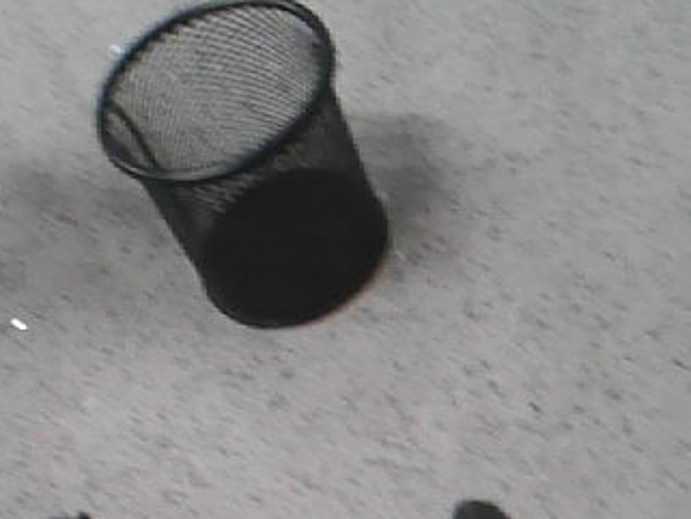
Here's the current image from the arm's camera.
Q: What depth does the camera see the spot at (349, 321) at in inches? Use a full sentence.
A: In camera coordinates, the spot at (349, 321) has a depth of 16.2 inches.
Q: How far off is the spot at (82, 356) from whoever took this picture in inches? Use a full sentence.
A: The distance between the camera and the spot at (82, 356) comes out to 17.2 inches.
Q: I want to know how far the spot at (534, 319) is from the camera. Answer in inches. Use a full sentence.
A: The camera depth at the spot at (534, 319) is 15.5 inches.
